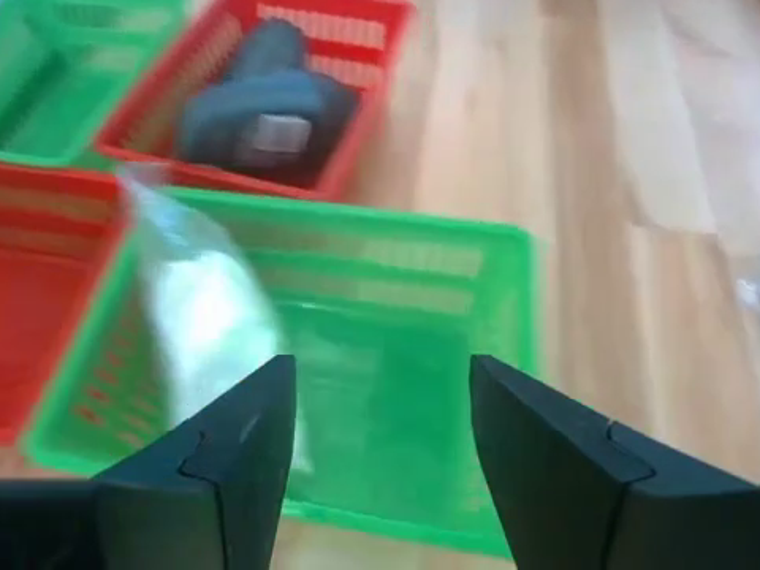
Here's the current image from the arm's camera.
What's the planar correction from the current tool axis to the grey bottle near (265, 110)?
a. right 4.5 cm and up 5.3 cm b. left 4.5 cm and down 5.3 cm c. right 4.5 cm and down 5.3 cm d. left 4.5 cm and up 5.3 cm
d. left 4.5 cm and up 5.3 cm
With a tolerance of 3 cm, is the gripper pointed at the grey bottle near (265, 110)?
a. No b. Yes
a. No
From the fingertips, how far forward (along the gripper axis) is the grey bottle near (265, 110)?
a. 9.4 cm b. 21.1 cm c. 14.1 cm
c. 14.1 cm
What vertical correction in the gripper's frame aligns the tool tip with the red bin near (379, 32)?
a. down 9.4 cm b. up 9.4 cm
b. up 9.4 cm
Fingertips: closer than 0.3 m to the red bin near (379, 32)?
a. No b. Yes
b. Yes
